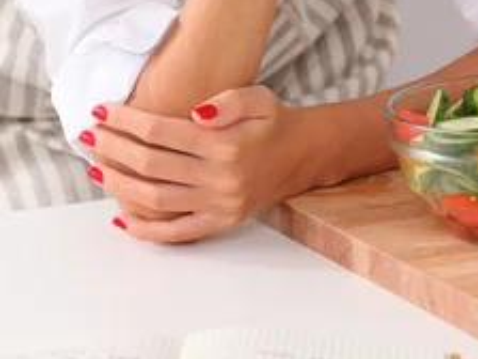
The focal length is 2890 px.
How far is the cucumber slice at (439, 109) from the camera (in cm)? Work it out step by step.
Opposite edges: (443, 88), (428, 126)
True size ≈ 2.7 cm
Size in the image = √((443 − 428)² + (126 − 88)²) = 41 px
Depth = focal length × true size / size in the image = 2890 × 2.7 / 41 = 190.3 cm
